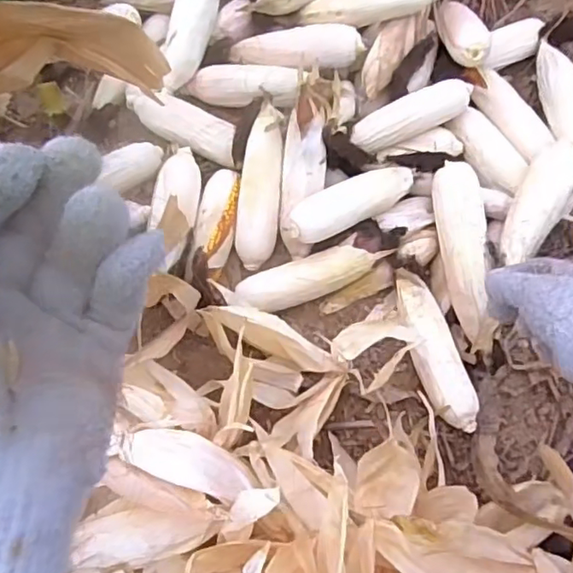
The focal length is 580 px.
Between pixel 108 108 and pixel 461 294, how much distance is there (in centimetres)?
60.0

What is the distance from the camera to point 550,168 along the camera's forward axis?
2.540 ft

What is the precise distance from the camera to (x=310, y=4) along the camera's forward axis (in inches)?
34.42

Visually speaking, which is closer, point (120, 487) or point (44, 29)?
point (44, 29)

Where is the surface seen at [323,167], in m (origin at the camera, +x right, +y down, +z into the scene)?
(0.049, -0.160, 0.788)

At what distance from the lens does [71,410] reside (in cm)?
21.0

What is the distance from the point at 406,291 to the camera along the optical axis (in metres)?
0.781

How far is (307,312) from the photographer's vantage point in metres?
0.804

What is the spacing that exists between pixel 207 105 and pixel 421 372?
50.6cm

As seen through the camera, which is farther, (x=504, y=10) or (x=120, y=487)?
(x=504, y=10)

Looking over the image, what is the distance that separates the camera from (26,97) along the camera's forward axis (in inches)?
36.91

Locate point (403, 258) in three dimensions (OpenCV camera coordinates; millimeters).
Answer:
(156, -38, 787)

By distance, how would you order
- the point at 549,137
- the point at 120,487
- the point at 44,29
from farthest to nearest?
the point at 549,137 → the point at 120,487 → the point at 44,29

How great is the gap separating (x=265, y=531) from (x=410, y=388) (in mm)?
267

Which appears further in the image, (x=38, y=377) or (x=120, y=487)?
(x=120, y=487)

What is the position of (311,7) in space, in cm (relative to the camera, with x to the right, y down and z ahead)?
(3.7, -41.8, 87.4)

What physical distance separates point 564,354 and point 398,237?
0.356 m

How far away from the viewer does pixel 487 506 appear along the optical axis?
66.0 cm

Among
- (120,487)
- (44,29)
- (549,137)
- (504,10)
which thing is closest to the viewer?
(44,29)

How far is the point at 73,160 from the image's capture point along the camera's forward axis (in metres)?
0.224

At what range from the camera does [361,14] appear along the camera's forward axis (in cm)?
86.8

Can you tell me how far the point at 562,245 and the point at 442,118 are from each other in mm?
251

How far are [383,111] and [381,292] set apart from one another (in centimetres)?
25.1
